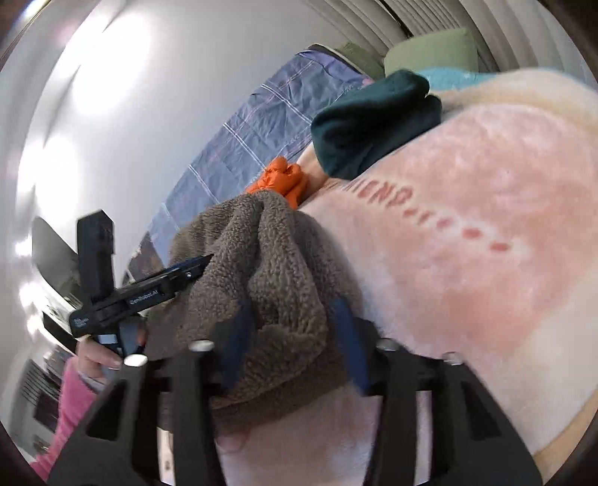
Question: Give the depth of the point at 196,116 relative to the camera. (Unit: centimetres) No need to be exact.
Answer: 111 cm

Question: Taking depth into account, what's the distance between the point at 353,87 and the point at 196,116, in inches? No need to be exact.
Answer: 35 in

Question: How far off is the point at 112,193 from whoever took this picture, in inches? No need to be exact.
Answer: 50 in

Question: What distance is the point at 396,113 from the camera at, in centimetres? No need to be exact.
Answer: 29 cm

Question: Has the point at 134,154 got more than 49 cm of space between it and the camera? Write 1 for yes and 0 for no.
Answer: 1

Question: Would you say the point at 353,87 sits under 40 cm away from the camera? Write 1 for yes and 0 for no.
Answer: 0

